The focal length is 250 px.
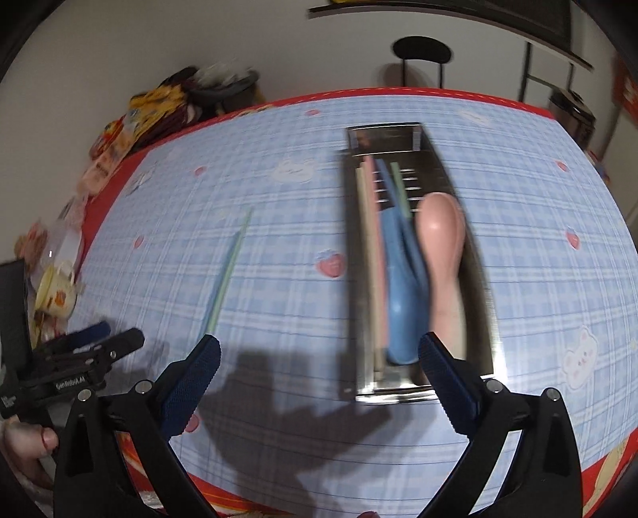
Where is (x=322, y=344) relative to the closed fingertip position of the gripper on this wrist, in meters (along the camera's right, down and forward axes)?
(0.003, 0.028, 0.065)

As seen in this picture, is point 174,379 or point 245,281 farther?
point 245,281

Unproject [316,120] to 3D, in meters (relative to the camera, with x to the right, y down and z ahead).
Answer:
(-0.003, -0.246, 0.367)

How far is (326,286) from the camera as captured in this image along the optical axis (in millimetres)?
218

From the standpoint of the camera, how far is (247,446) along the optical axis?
0.161 meters

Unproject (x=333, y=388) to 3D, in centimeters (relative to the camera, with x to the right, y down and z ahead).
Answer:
(1.3, 9.6, 17.5)

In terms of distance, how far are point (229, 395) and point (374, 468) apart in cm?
13.8

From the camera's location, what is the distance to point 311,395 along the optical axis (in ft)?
0.575

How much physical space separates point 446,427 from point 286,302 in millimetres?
176

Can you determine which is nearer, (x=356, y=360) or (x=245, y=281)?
(x=356, y=360)

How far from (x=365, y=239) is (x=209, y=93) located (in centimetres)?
102.0

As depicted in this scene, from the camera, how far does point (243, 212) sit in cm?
29.0

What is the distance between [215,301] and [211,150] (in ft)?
1.049

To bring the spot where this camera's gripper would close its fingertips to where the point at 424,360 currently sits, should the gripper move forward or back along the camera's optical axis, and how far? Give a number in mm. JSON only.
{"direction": "back", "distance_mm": 31}

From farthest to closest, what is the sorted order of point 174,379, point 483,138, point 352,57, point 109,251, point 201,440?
point 352,57 > point 109,251 > point 483,138 > point 201,440 > point 174,379

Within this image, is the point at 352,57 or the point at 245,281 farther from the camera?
the point at 352,57

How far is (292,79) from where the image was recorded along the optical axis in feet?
3.142

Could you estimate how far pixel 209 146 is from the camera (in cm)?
41.6

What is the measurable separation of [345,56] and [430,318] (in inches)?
47.91

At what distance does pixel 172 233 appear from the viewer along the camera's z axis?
1.016 ft

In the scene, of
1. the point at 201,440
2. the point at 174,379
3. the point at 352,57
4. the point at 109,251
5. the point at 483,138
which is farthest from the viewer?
the point at 352,57

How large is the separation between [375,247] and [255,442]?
0.195 metres

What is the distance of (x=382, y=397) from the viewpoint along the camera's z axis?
0.424ft

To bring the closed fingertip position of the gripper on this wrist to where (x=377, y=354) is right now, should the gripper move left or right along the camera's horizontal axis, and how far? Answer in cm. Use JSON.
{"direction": "right", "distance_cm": 3.8}

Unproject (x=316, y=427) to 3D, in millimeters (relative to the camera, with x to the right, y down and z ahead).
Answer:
(-1, 127, 161)

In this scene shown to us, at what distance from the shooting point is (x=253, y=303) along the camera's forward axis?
0.227 m

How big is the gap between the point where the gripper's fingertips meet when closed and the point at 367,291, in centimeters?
5.4
